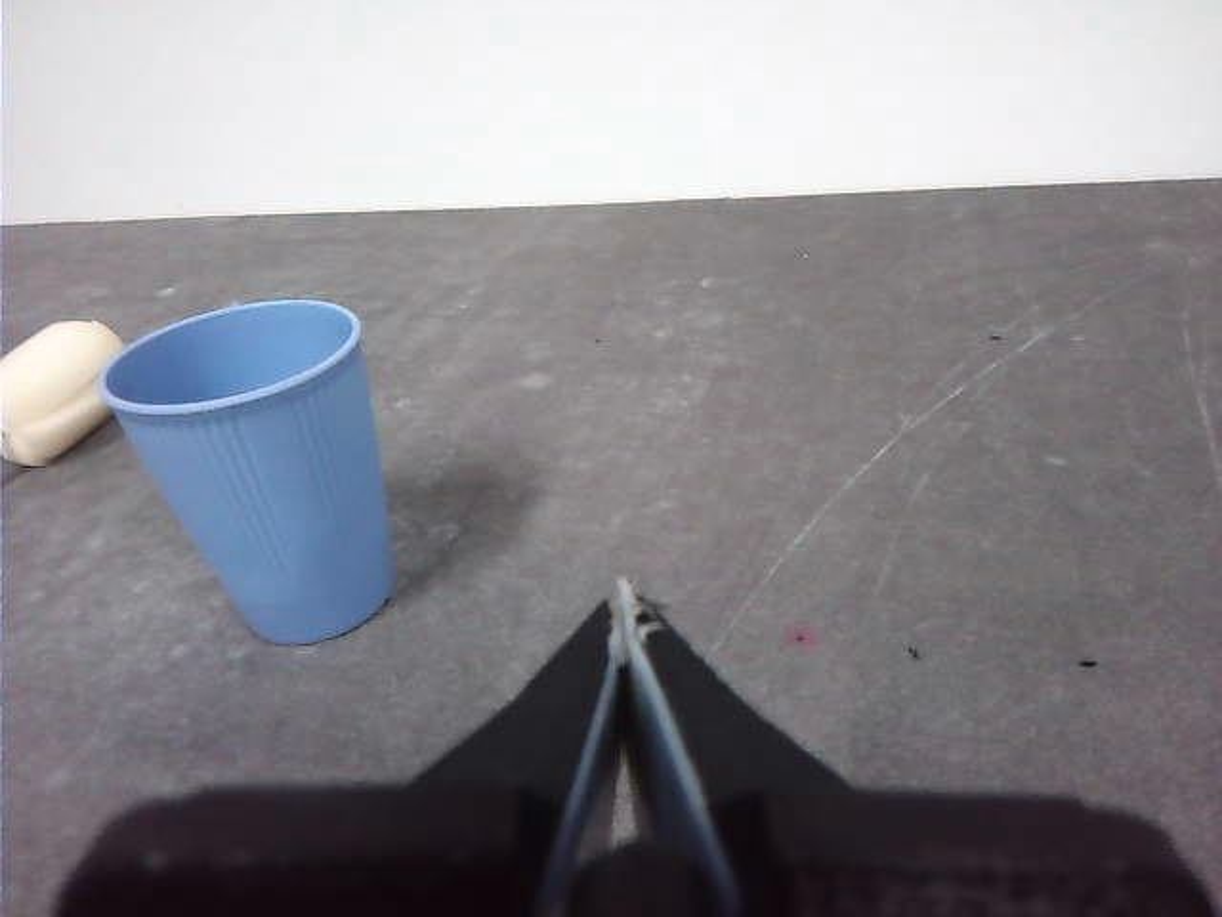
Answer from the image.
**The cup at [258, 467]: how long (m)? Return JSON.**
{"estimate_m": 0.124}

